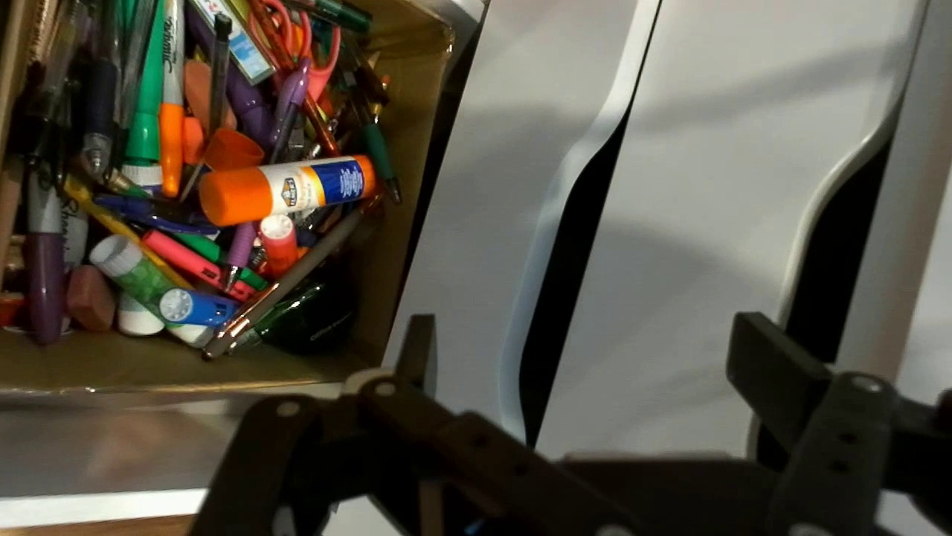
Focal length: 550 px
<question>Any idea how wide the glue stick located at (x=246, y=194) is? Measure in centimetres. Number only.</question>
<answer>2.6</answer>
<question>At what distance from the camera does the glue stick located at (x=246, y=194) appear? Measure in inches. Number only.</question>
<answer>10.7</answer>
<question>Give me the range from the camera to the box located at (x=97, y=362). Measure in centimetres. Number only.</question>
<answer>26.1</answer>
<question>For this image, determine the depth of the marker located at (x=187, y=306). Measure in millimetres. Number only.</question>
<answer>271</answer>
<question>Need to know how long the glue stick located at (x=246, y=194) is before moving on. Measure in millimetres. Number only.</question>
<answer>98</answer>
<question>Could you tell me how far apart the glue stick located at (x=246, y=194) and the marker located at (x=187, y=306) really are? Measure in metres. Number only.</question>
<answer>0.063</answer>
